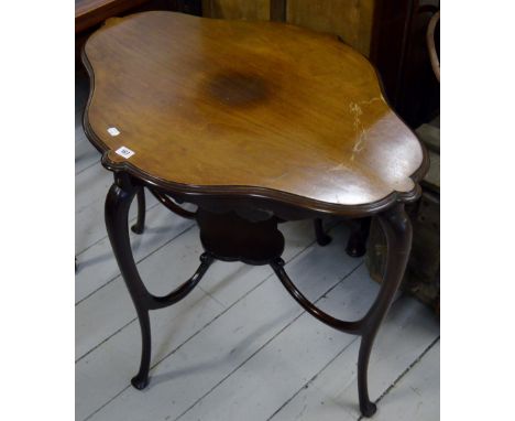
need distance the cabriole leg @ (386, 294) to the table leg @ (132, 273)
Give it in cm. 67.0 centimetres.
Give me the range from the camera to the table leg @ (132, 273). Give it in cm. 246.0 centimetres.
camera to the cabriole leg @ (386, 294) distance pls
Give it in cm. 234.4 centimetres.
